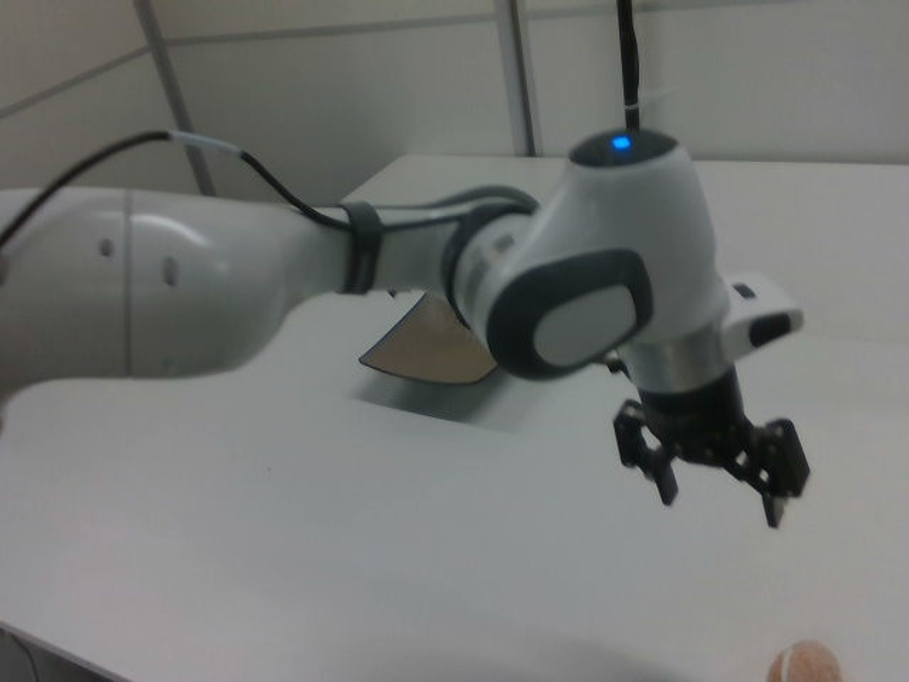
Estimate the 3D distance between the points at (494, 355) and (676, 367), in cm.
13.4
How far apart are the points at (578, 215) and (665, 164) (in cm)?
6.1
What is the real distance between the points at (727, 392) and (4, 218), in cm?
48.3
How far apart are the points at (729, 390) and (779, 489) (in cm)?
10.2
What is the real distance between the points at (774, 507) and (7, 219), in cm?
57.9
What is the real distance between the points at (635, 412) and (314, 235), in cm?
31.1
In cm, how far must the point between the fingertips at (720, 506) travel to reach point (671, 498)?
4.3
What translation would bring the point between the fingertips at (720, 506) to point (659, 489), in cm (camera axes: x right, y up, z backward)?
-4.9, 1.2, -1.2
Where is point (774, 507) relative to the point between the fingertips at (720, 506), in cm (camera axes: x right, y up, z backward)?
2.9, 0.8, 4.6
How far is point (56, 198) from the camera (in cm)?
46.2
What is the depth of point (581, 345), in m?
0.551
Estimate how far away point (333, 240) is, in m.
0.592
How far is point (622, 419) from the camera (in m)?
0.714
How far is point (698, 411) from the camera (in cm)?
63.1
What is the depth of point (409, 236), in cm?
62.1
